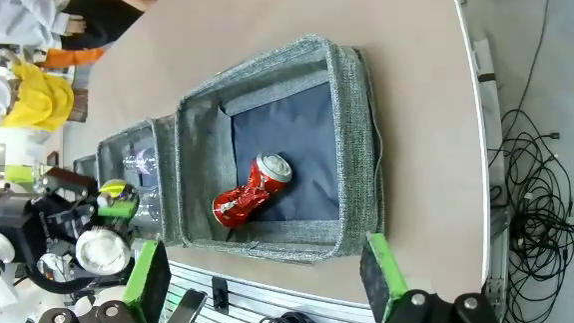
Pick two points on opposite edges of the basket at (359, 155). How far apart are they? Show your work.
Real size ≈ 22.8 cm
Edges: (223, 72), (260, 258)
Size in pixels = √((260 - 223)² + (258 - 72)²) = 190 px
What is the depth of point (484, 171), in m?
0.29
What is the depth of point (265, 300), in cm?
71.5
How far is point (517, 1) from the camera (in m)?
0.88
